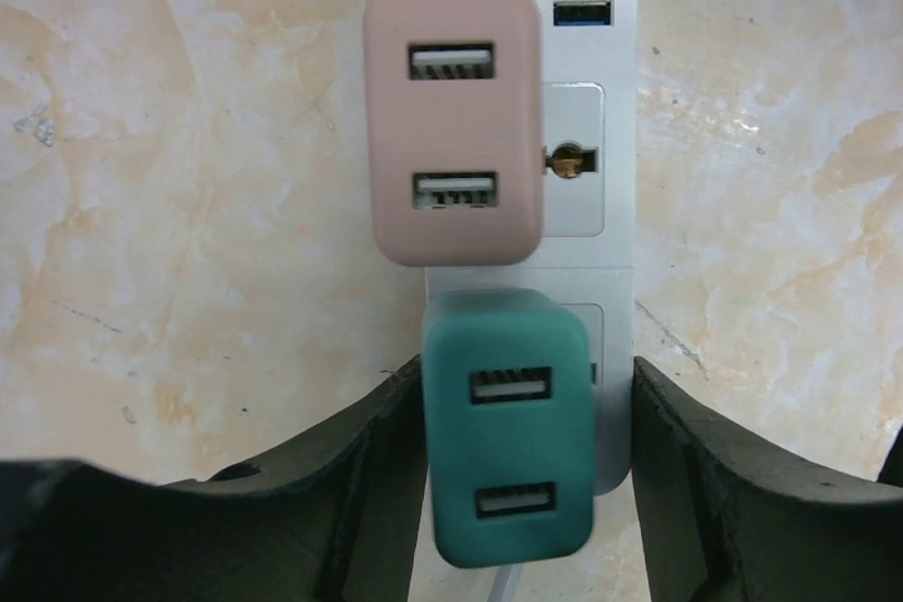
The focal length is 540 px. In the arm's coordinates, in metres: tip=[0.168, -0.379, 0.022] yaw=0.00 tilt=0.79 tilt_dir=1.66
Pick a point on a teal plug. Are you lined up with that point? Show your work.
Teal plug: pixel (503, 354)
Spot straight below the gripper: (529, 371)
Offset right in the picture ≈ 0.002 m
Offset up in the picture ≈ 0.016 m
Picture right, in the arm's axes = (cos(yaw), sin(yaw)) = (cos(0.00), sin(0.00)) = (1.000, 0.000)
Picture up, in the arm's axes = (-sin(yaw), cos(yaw)) = (0.000, 1.000)
Move = offset right × picture right + offset up × picture up = 0.002 × (1.000, 0.000) + 0.016 × (0.000, 1.000) = (0.002, 0.016) m
New position = tip + move = (0.168, -0.379) + (0.002, 0.016) = (0.170, -0.363) m
Distance to move = √(0.002² + 0.016²) = 0.016 m
Lined up (within 0.02 m)? 0.016 < 0.02, so yes
